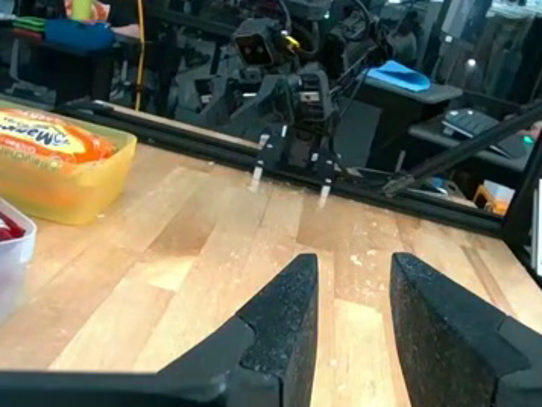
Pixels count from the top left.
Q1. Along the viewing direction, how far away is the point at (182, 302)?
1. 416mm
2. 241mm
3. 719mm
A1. 1

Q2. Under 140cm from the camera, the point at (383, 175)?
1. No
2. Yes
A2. 2

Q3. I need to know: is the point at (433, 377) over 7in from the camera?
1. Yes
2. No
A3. 2

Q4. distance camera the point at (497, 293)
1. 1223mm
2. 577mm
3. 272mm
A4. 2

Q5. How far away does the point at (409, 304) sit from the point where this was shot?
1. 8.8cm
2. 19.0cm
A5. 1

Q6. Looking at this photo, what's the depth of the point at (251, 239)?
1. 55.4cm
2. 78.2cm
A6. 1

